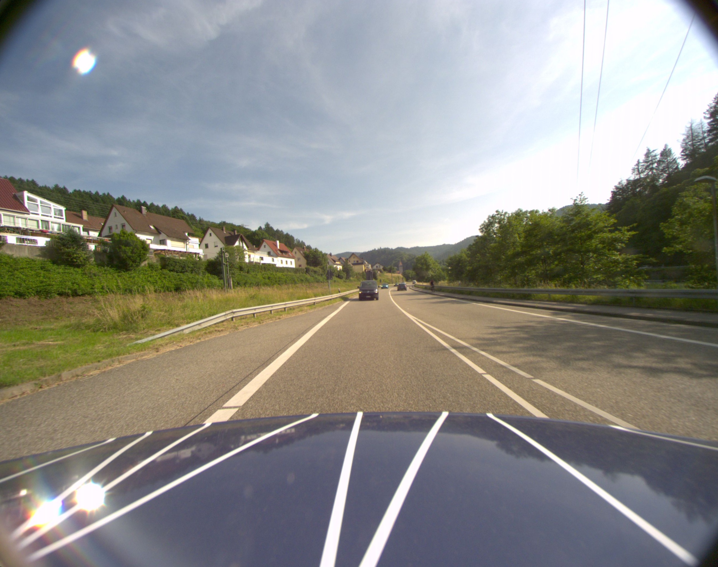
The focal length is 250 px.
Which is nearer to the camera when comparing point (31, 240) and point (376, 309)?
point (376, 309)

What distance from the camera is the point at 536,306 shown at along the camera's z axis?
1366 centimetres

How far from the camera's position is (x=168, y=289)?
102 feet

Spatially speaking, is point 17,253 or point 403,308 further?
point 17,253

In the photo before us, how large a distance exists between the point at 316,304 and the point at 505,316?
40.7 feet

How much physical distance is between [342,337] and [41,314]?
26.0 m

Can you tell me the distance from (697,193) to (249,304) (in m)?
30.5

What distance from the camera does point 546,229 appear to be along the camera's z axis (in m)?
20.5

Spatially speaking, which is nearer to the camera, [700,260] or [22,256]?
[700,260]

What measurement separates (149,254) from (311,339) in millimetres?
38231

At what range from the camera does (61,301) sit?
69.2ft

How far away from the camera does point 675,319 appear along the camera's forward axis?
27.9 feet

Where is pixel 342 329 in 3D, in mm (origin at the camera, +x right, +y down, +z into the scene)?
(-682, 1614, 9562)

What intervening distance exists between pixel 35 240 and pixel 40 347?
35.0m

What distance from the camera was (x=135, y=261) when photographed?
29.7 m

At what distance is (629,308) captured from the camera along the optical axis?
10.6 metres

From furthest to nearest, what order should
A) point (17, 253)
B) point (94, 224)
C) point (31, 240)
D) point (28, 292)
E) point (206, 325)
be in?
point (94, 224), point (31, 240), point (17, 253), point (28, 292), point (206, 325)

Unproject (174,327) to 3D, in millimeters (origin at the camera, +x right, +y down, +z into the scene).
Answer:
(-6866, 1504, 9320)

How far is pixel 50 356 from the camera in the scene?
5787 millimetres

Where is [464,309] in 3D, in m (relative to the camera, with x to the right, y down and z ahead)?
(5.99, 1.36, 14.54)

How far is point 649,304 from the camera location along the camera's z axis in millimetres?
10045

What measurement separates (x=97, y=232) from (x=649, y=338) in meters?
81.3

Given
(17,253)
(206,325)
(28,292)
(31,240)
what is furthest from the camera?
(31,240)
